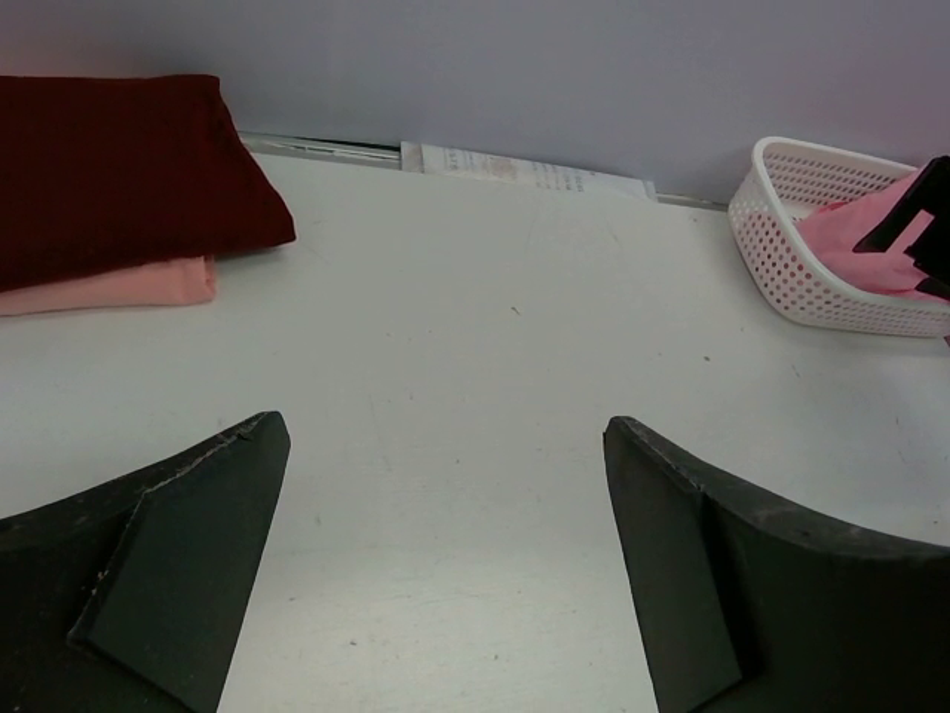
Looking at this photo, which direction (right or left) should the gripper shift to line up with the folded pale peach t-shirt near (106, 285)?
left
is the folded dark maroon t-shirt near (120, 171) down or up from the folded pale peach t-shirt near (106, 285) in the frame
up
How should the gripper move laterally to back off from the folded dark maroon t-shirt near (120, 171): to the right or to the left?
right
